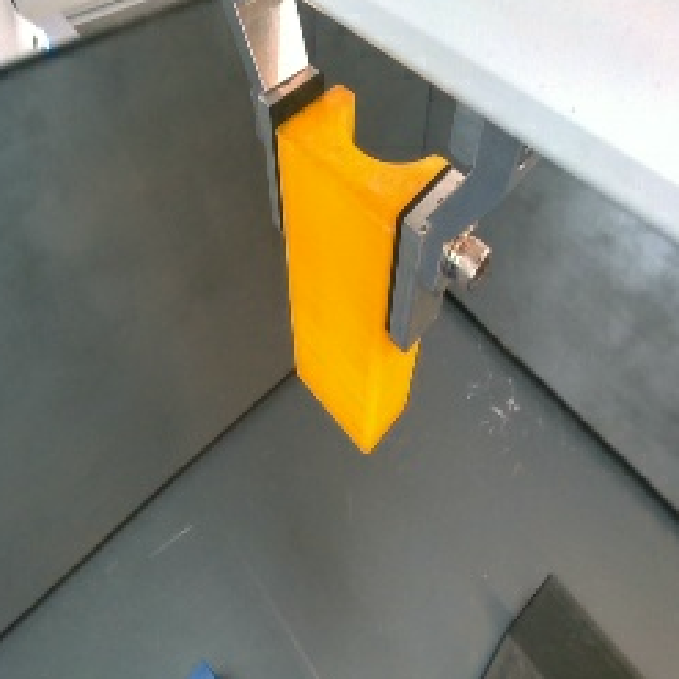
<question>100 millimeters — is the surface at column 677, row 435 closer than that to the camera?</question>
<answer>Nope</answer>
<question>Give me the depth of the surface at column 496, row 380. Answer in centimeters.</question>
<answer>37.2 centimeters or so.</answer>
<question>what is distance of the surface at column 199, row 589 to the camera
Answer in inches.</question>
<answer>Estimated at 10.8 inches.</answer>
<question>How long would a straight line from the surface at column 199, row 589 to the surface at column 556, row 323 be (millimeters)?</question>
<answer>Around 314 millimeters, point to point.</answer>
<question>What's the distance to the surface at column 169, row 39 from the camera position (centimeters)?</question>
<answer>Roughly 28.2 centimeters.</answer>
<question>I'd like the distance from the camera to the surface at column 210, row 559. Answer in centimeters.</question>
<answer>Its depth is about 28.2 centimeters.</answer>
